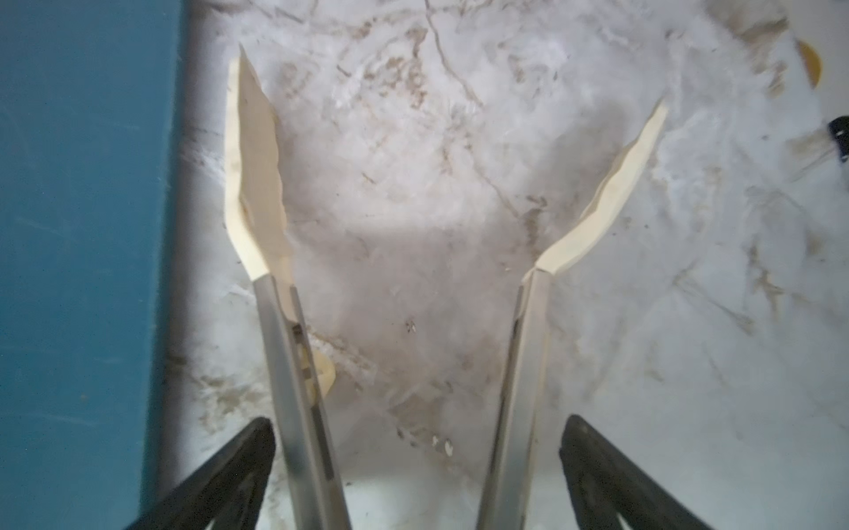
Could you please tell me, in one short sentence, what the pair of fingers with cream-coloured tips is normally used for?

They are normally used for gripping and picking things up.

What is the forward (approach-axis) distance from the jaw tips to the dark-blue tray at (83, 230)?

The dark-blue tray at (83, 230) is 5.2 centimetres ahead.

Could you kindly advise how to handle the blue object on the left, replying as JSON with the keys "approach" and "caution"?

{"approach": "Move towards its visible right-hand edge slowly", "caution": "Much of it is out of view, so look at the whole object before trying to lift it"}

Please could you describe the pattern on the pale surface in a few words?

Marble-like, with brownish veins and blotches.

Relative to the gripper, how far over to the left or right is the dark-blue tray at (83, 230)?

Looks like 13.2 centimetres to the left.

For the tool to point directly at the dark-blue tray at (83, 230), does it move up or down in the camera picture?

Go up to aim at the dark-blue tray at (83, 230).

